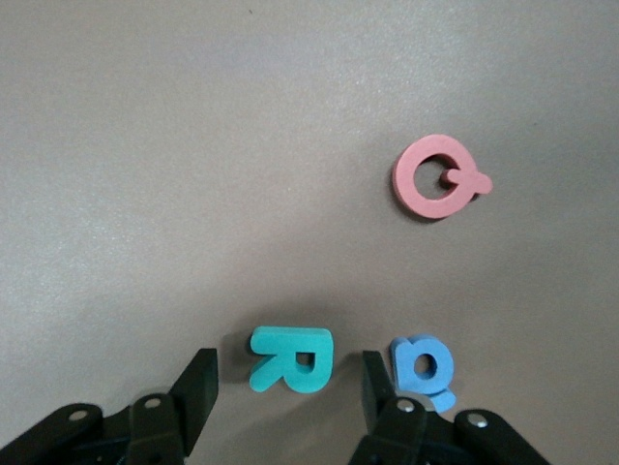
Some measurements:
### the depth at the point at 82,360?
Approx. 15.9 centimetres

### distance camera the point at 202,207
Approx. 15.4 centimetres

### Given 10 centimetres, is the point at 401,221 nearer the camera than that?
No

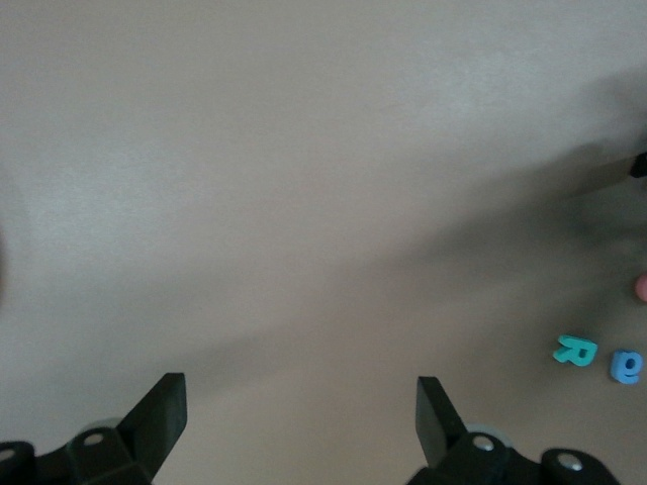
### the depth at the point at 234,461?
Approx. 38.4 centimetres

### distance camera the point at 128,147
Approx. 32.9 centimetres

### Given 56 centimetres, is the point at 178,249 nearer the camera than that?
Yes

